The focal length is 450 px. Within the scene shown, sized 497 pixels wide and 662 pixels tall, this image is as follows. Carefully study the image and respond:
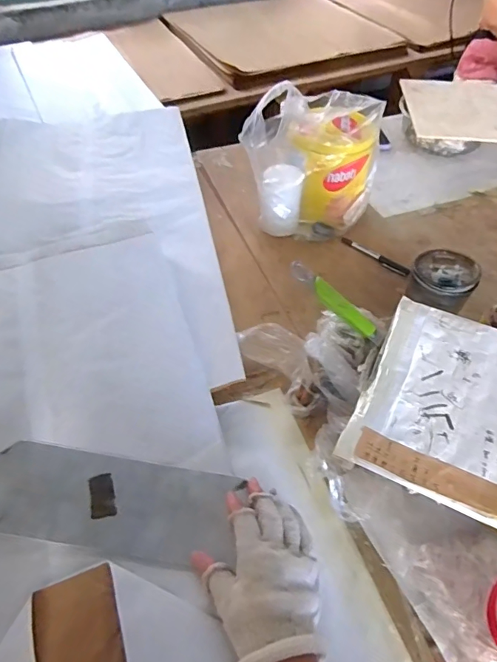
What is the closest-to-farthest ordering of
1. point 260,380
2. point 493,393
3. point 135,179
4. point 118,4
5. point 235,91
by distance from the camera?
1. point 493,393
2. point 260,380
3. point 135,179
4. point 235,91
5. point 118,4

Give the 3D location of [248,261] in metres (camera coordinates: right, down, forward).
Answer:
(0.001, -0.119, 0.767)

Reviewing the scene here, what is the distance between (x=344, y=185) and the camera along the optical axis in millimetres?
760

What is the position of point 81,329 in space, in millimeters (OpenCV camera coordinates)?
(-215, -2, 579)

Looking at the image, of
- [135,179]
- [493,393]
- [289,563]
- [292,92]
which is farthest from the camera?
[135,179]

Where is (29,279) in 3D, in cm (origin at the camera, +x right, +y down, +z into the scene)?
(-30.4, -7.1, 62.2)

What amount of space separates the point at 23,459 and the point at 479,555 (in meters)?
0.478

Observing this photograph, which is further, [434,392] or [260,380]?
[260,380]

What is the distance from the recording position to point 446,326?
0.564 meters

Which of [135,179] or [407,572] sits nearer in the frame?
[407,572]

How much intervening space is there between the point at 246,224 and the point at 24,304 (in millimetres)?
401

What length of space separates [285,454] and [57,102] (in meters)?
1.223

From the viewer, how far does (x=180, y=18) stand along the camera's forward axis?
67.21 inches

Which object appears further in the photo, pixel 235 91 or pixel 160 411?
pixel 235 91

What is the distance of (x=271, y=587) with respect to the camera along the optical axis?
1.336ft

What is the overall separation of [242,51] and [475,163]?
0.982m

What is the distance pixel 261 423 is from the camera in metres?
0.571

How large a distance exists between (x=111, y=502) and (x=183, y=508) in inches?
3.06

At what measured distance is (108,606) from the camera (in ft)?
1.387

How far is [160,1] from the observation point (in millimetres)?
1779

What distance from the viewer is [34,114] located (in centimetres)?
120.5

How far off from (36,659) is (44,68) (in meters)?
1.622

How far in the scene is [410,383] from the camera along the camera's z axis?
0.513 metres
